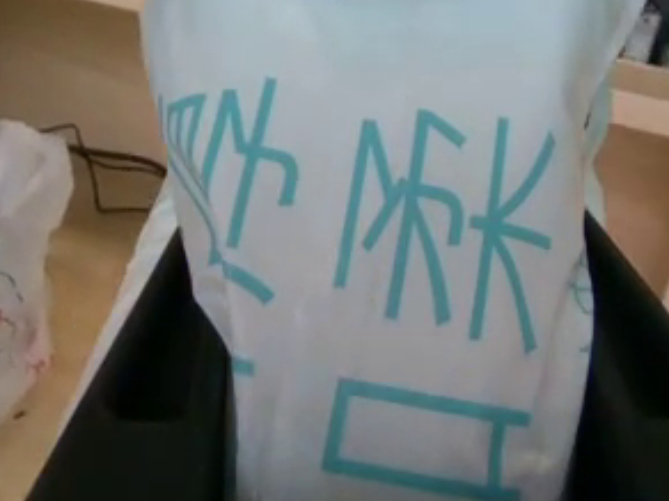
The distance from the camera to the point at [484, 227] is 7.5 cm.
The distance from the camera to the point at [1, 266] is 36.1 cm.
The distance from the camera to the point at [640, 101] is 40.2 cm.
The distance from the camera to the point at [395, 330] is 7.5 cm.
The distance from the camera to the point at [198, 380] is 8.3 cm.
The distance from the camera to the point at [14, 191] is 44.2 cm.
